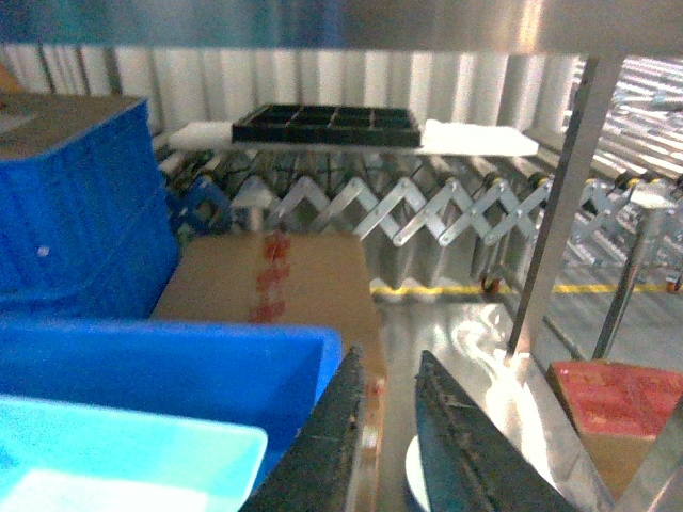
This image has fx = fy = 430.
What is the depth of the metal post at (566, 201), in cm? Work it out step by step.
Actual size: about 5.1 cm
Edge pixels: (549, 196), (579, 205)
Apparent size = sqrt((579 - 549)^2 + (205 - 196)^2) = 31 px
Depth = focal length * actual size / apparent size = 430 * 5.1 / 31 = 70.7 cm
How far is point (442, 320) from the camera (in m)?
1.012
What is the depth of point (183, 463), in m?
0.416
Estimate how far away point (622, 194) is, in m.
1.025
